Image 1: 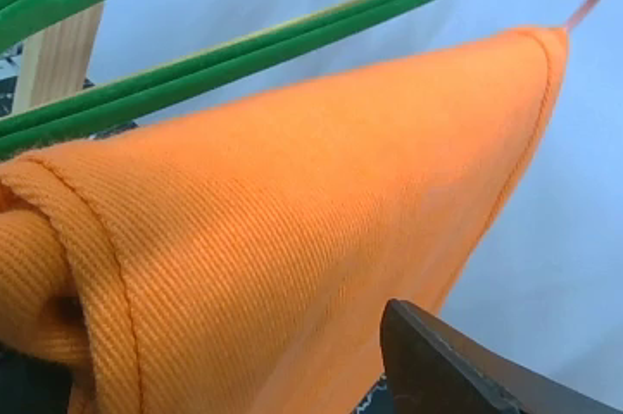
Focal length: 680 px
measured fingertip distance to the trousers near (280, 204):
3.0 cm
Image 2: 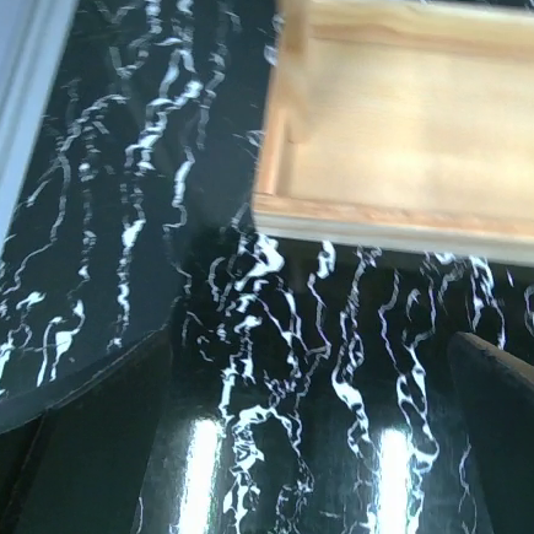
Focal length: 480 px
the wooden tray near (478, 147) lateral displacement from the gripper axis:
right 15.4 cm
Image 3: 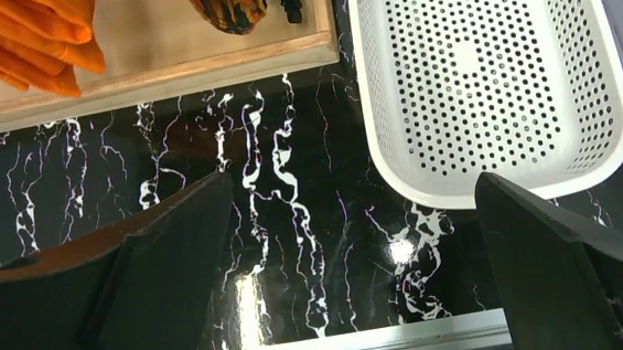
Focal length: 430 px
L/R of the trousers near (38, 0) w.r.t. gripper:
left
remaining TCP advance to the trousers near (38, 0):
24.6 cm
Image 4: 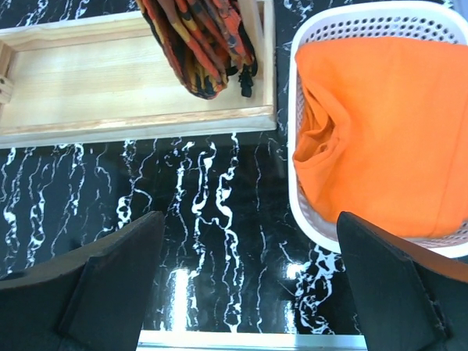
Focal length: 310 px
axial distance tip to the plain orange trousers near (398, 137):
21.2 cm
